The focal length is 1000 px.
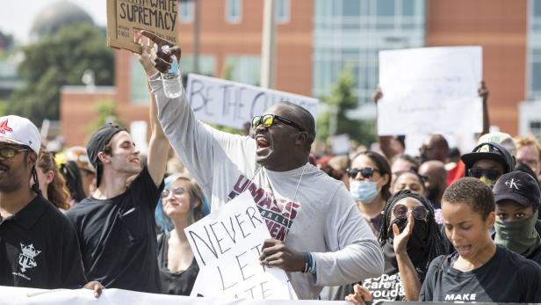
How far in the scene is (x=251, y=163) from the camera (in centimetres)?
464

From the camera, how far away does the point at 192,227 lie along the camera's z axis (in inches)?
179

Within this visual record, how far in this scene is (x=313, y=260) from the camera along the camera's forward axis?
14.0 ft

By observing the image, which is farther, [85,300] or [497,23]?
[497,23]

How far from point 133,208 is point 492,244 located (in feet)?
7.35

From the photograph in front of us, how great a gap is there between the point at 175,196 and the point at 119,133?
101 cm

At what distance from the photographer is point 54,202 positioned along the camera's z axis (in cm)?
648

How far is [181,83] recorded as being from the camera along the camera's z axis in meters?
4.67

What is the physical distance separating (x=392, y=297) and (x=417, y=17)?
52.1 meters

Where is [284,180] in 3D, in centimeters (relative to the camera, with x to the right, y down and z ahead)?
(7, 13, 451)

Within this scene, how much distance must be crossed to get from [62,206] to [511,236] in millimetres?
3051

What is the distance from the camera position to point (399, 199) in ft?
17.7

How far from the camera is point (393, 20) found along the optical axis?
55.6 metres

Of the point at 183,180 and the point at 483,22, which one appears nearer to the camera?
the point at 183,180

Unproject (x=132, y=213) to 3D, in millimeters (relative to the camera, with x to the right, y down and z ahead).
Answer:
(-784, 343, 5641)

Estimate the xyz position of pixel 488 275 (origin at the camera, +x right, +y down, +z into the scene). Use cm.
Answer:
(91, 51, 416)

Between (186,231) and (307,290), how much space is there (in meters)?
0.61

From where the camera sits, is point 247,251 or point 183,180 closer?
point 247,251

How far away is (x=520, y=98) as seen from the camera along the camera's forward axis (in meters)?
56.7

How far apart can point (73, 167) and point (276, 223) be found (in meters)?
4.37

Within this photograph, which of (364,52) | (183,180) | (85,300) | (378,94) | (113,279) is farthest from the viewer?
(364,52)

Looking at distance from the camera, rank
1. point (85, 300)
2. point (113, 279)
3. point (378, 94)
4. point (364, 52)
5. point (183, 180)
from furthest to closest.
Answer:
point (364, 52)
point (378, 94)
point (183, 180)
point (113, 279)
point (85, 300)

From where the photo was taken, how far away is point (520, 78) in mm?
56250
